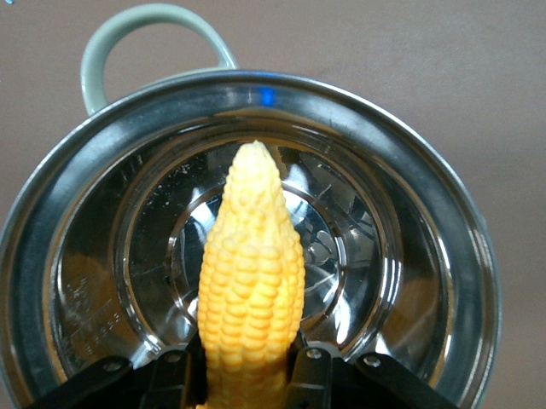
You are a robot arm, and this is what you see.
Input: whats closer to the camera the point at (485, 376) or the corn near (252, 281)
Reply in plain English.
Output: Looking at the point at (485, 376) and the corn near (252, 281), the camera sits closer to the corn near (252, 281).
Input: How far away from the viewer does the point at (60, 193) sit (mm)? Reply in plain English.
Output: The range from the camera to the point at (60, 193) is 141 mm.
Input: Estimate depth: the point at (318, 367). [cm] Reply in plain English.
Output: From the viewpoint of this photo, the point at (318, 367) is 10.6 cm away.
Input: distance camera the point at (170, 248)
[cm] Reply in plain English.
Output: The distance from the camera to the point at (170, 248) is 22.8 cm.
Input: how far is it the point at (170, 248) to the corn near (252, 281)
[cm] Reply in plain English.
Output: In the real scene, the point at (170, 248) and the corn near (252, 281) are separated by 13.2 cm, point to point.
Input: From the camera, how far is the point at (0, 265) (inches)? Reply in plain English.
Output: The point at (0, 265) is at a depth of 5.5 in.
